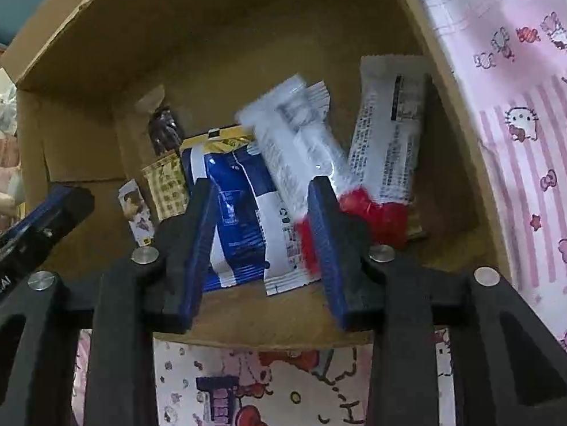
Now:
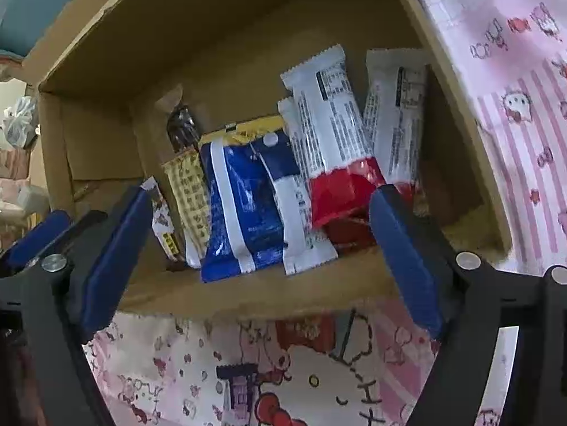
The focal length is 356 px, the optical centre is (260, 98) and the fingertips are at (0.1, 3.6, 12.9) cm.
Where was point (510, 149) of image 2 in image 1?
[512, 170]
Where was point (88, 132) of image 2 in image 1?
[66, 131]
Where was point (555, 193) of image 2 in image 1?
[557, 219]
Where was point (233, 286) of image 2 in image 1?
[214, 300]
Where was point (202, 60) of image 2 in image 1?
[185, 59]
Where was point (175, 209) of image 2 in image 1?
[155, 215]
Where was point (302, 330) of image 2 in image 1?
[284, 346]
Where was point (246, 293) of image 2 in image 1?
[227, 308]
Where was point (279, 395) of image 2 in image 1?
[260, 408]
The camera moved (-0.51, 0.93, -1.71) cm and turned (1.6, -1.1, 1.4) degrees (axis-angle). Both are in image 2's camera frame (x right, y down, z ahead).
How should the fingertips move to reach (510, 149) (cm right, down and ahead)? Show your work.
In image 1: (512, 170)
Lens distortion: too large to triangulate
Depth by eye ≈ 16.2 cm
Right of the camera ≈ 14.1 cm
Down from the camera ≈ 2.9 cm
Offset = (right, down, depth) − fingertips = (14.1, 2.9, 16.2) − (0.1, 3.6, 12.9) = (14.0, -0.7, 3.3) cm
Between the fingers? no
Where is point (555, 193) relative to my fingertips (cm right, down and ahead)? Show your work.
In image 1: (557, 219)
Lens distortion: too large to triangulate
Depth by eye ≈ 13.4 cm
Right of the camera ≈ 15.6 cm
Down from the camera ≈ 5.0 cm
Offset = (right, down, depth) − fingertips = (15.6, 5.0, 13.4) − (0.1, 3.6, 12.9) = (15.5, 1.4, 0.5) cm
Between the fingers? no
